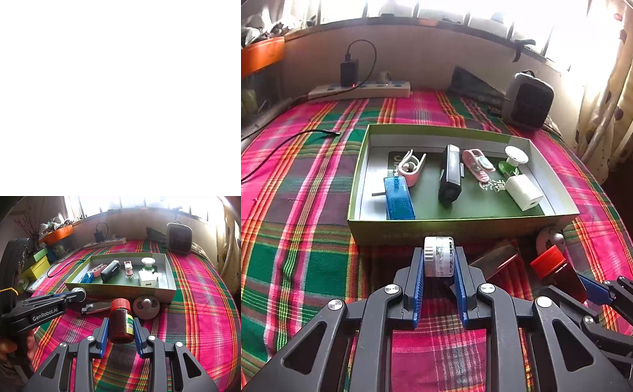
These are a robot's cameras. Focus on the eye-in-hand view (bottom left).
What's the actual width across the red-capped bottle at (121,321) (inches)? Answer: 1.1
